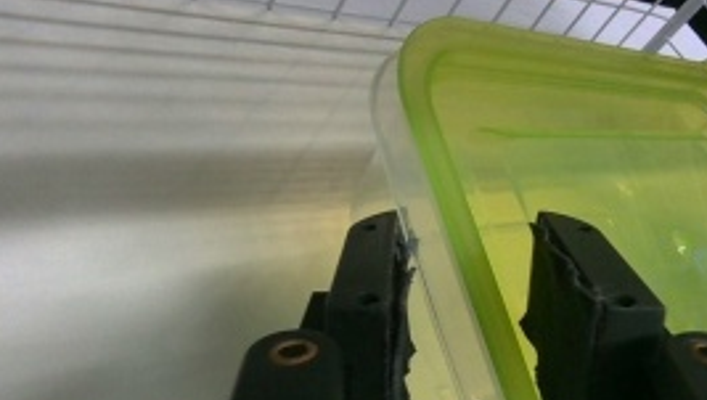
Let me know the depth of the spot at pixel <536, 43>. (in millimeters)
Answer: Its depth is about 146 millimeters.
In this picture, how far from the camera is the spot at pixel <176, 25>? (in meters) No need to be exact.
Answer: Maybe 0.18 meters.
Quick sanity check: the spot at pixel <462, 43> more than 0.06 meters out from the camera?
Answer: yes
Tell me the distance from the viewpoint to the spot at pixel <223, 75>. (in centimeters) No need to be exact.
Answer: Maybe 18 centimeters.
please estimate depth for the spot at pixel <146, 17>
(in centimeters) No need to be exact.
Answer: 18 centimeters from the camera.
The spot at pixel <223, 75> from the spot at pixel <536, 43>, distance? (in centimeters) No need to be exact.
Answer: Around 9 centimeters.
